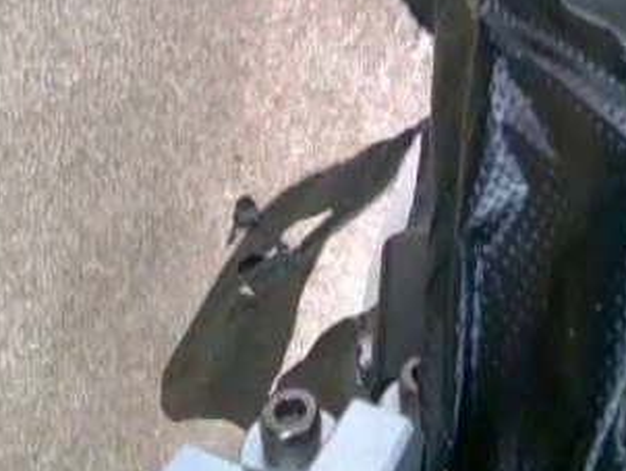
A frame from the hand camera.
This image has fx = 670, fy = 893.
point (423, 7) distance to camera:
607 millimeters.
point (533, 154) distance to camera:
74 millimeters.
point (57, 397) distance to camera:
406 millimeters.
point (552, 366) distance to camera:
74 millimeters.
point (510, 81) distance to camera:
76 millimeters.
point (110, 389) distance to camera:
428 millimeters.
